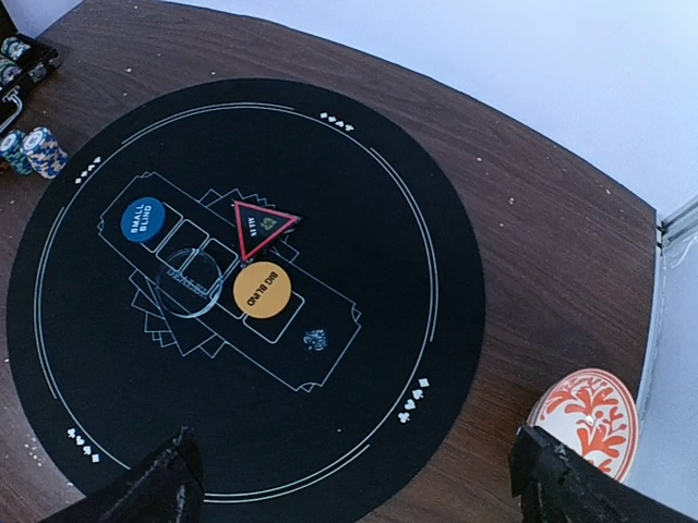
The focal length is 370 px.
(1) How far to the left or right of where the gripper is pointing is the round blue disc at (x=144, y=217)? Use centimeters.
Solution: left by 20.4 cm
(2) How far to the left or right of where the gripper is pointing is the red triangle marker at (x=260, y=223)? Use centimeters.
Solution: left by 8.5 cm
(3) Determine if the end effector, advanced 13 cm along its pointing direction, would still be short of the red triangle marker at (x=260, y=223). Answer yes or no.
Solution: yes
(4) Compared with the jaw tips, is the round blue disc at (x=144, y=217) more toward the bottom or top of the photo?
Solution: top
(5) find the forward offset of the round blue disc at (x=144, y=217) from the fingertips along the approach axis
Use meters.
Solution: 0.241 m
